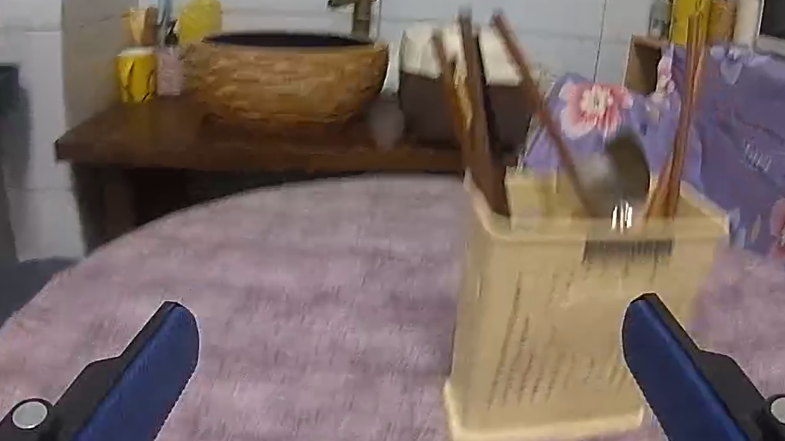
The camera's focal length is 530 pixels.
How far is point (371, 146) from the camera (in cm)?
83.9
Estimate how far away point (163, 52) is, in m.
1.019
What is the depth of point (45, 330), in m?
0.318
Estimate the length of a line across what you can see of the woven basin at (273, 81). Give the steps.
Actual size ≈ 34.8 cm
Edge pixels: (187, 80), (383, 80)
Size in pixels = 383 - 187 = 196 px
